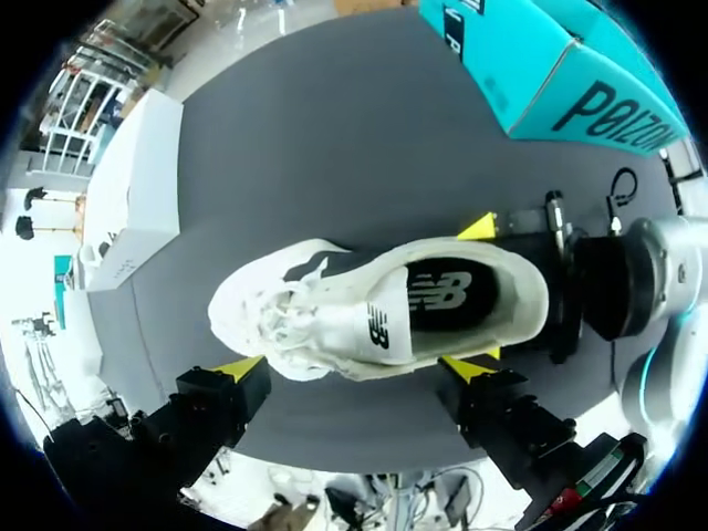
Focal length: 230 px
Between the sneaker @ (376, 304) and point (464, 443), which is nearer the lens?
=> Between point (464, 443) and the sneaker @ (376, 304), the one more in the foreground is the sneaker @ (376, 304).
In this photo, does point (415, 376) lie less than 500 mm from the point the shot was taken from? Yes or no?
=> Yes
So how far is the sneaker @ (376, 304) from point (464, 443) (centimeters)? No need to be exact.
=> Going straight from the sneaker @ (376, 304) to point (464, 443) covers 25 cm.
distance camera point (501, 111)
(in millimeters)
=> The distance from the camera to point (501, 111) is 166 mm.
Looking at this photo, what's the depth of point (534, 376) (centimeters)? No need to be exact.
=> Point (534, 376) has a depth from the camera of 19 cm.
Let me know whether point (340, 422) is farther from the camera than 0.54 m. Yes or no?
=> No
